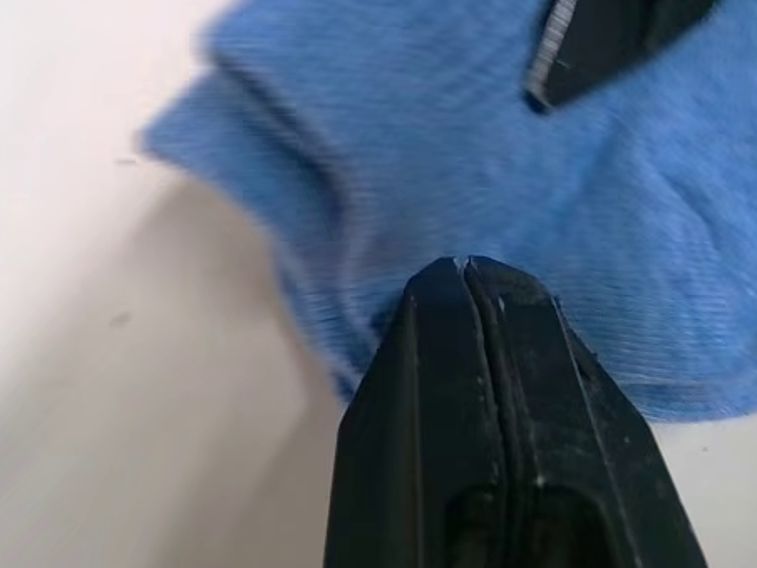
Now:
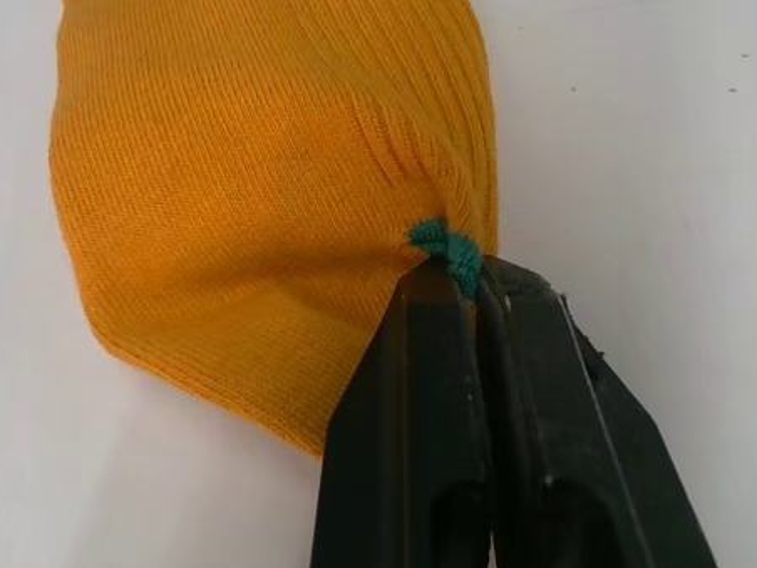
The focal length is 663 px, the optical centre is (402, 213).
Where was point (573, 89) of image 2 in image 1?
hidden
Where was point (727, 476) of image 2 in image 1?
out of view
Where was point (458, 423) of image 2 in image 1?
on the gripper
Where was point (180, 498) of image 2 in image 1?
out of view
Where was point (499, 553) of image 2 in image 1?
on the gripper
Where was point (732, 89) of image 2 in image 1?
hidden
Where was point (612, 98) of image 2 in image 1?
hidden
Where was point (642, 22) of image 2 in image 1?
hidden
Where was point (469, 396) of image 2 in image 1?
on the gripper
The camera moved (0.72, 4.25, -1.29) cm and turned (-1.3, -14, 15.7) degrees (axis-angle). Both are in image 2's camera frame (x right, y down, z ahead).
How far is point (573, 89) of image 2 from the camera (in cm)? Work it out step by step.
In image 1: hidden, so can't triangulate
Depth ~ 11.5 cm
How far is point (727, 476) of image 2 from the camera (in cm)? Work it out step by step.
In image 1: out of view, so can't triangulate
Depth ~ 8.5 cm
